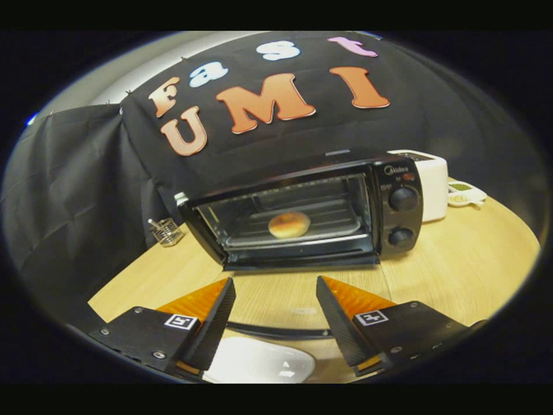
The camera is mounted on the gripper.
In terms of distance to the camera, which is greater: point (x=406, y=312) or point (x=164, y=245)?
Answer:
Point (x=164, y=245) lies farther out.
Can you estimate how far point (x=406, y=312) is from point (x=144, y=113)? In centimeters, please.
Answer:
Roughly 124.2 cm.
Distance between point (x=136, y=183) and point (x=152, y=101) please
In centimeters, please.
Answer:
I'd say 57.8 cm.
